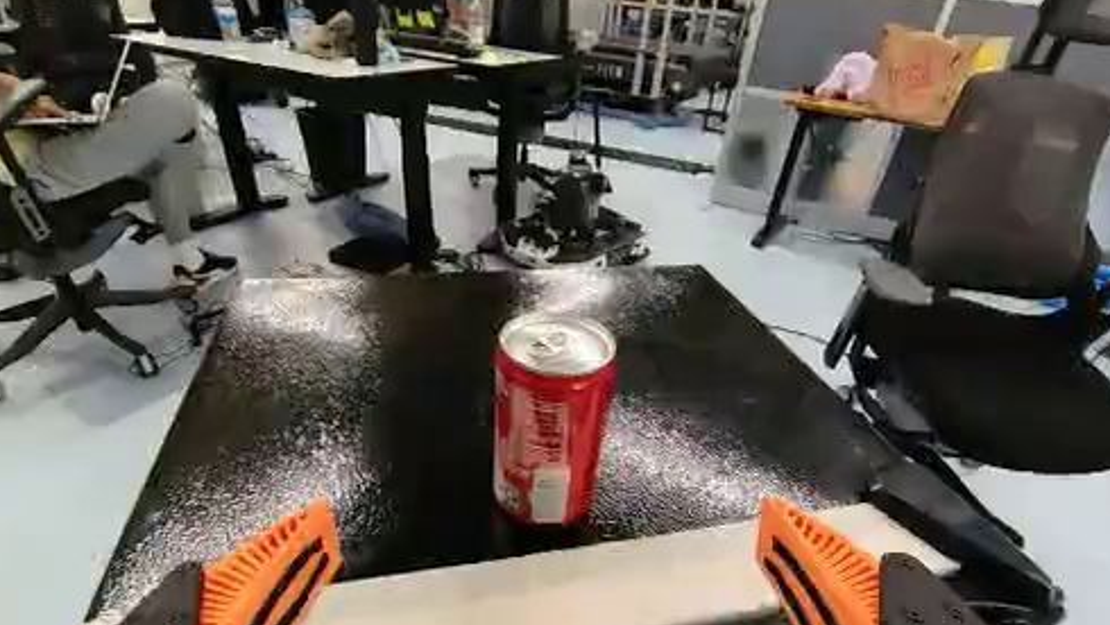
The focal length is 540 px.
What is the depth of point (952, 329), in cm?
127.1
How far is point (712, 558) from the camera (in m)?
0.284
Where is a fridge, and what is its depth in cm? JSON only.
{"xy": [325, 415], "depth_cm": 35.0}
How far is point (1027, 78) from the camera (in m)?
1.111
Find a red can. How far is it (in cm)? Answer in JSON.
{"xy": [558, 429], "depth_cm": 25.3}
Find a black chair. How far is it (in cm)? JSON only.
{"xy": [1006, 204], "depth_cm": 119.1}
